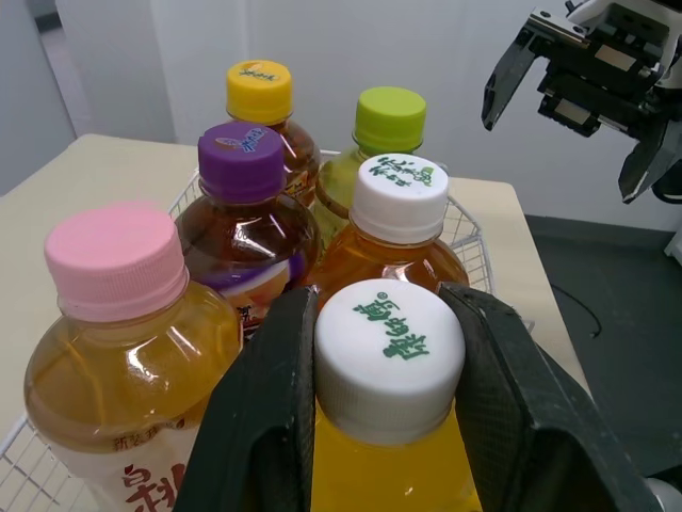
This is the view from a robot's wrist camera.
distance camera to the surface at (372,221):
0.120 meters
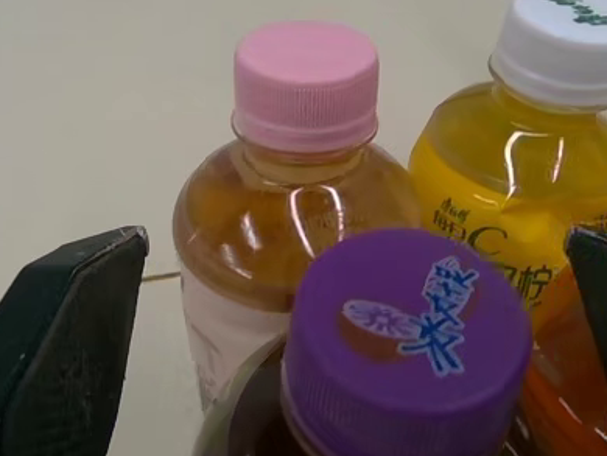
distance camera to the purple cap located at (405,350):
0.067 meters
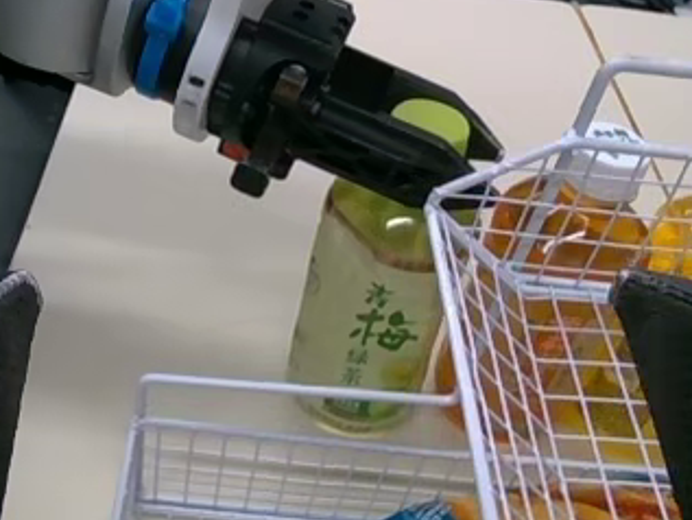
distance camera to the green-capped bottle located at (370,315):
0.349 meters
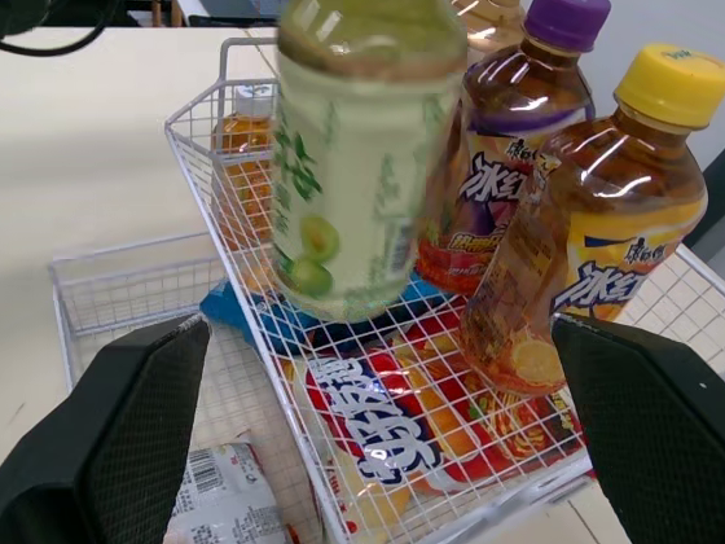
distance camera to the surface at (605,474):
0.085 meters
